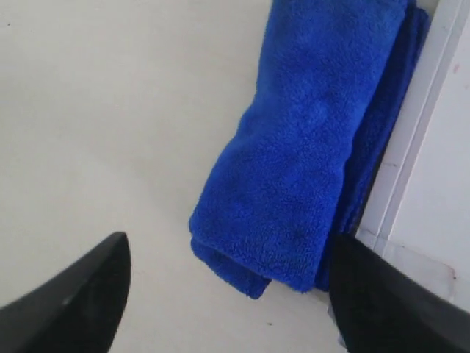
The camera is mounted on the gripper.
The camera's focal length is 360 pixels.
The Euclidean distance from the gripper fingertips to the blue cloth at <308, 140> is 2.6 in.
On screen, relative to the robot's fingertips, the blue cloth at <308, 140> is higher.
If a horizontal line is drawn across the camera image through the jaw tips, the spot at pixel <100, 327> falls below it.
